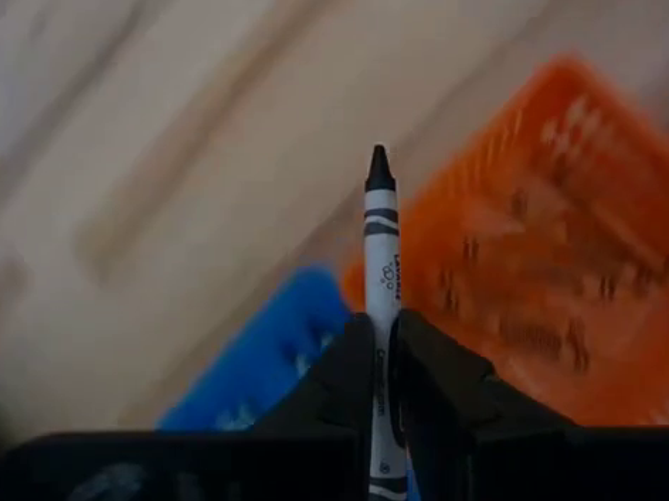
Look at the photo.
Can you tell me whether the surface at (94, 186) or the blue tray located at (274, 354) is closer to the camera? The blue tray located at (274, 354).
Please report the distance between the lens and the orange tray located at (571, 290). 8.0 in.
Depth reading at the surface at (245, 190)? 9.1 in.
